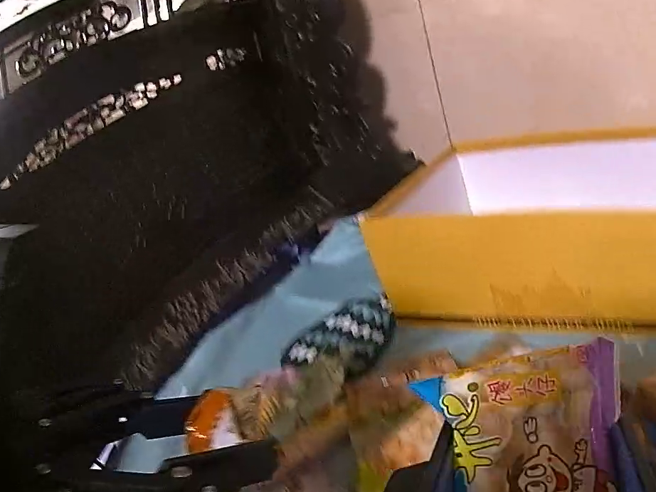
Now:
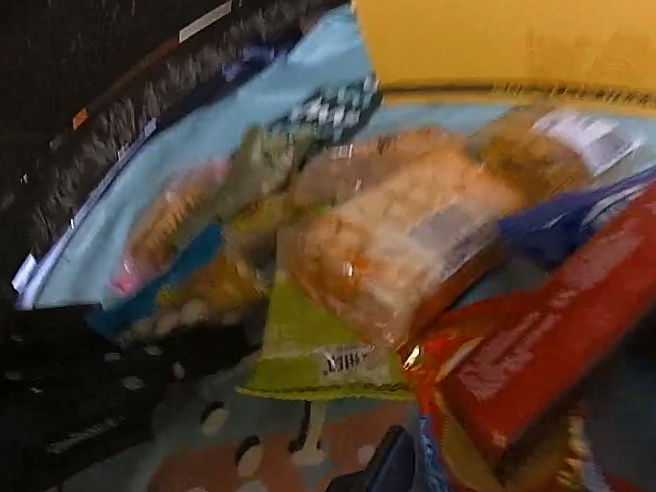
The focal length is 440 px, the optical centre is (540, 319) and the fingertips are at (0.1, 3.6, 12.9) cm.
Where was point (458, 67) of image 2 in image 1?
[447, 306]
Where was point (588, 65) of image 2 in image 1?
[532, 305]
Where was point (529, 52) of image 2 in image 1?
[493, 298]
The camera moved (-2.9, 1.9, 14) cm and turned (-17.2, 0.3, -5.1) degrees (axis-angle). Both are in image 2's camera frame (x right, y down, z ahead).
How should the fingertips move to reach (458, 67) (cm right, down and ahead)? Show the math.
Same point in image 1: (447, 306)
Lens distortion: too large to triangulate
Estimated depth ≈ 23.7 cm
Right of the camera ≈ -5.1 cm
Down from the camera ≈ -15.6 cm
Offset = (right, down, depth) - fingertips = (-5.1, -15.6, 23.7) - (0.1, 3.6, 12.9) = (-5.2, -19.2, 10.8) cm
Between the fingers? no
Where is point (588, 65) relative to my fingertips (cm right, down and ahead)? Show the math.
Same point in image 1: (532, 305)
Lens distortion: too large to triangulate
Estimated depth ≈ 21.5 cm
Right of the camera ≈ 2.7 cm
Down from the camera ≈ -14.2 cm
Offset = (right, down, depth) - fingertips = (2.7, -14.2, 21.5) - (0.1, 3.6, 12.9) = (2.6, -17.8, 8.6) cm
Between the fingers? no
